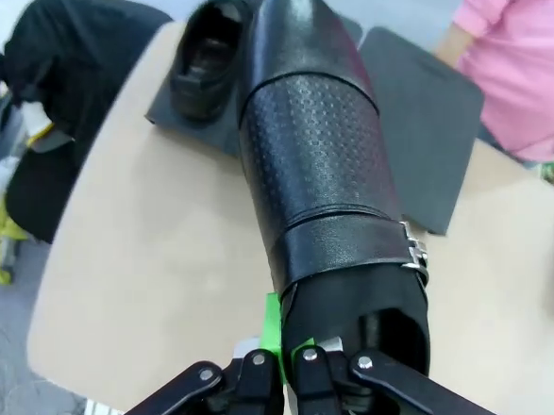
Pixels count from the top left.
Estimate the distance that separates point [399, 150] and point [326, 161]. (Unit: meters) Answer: 0.344
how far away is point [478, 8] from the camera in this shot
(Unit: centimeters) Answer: 48.7
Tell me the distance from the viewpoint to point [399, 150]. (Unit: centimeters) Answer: 44.5
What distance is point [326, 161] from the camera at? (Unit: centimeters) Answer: 13.9
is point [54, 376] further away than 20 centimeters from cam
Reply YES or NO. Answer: YES.
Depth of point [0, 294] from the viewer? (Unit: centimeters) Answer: 109.4
